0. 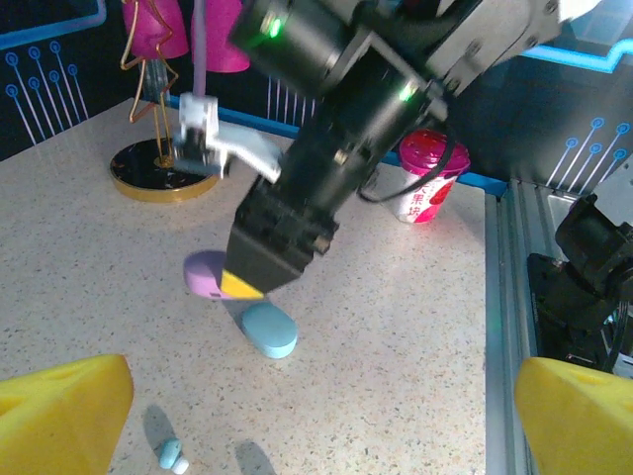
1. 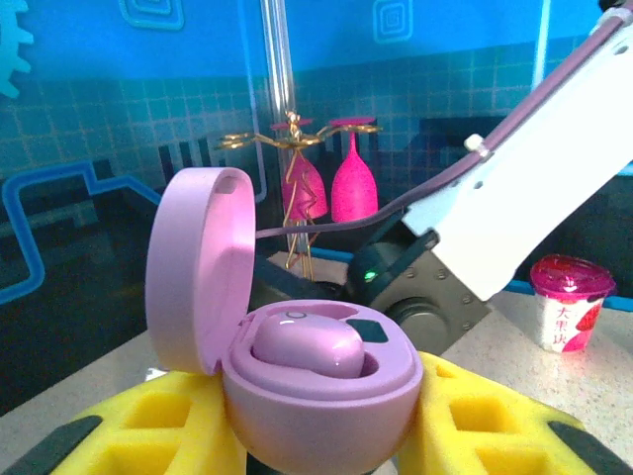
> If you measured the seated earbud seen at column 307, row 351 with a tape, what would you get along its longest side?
approximately 2.0 centimeters
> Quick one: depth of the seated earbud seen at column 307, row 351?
approximately 6.6 centimeters
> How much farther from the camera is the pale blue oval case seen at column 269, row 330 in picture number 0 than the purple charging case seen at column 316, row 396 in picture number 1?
30.7 centimeters
